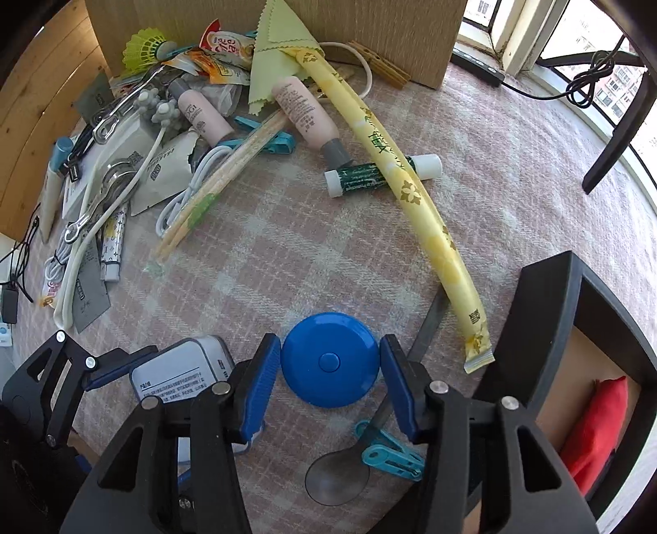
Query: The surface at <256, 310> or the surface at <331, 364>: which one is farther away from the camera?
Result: the surface at <256, 310>
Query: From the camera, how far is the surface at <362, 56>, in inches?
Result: 5.6 in
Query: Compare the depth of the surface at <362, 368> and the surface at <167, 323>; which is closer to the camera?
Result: the surface at <362, 368>
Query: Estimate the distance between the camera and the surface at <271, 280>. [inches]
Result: 5.5 in
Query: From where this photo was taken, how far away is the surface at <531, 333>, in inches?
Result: 3.8 in
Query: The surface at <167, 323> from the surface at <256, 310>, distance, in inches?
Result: 2.7 in
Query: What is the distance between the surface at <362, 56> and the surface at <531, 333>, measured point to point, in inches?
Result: 8.7 in
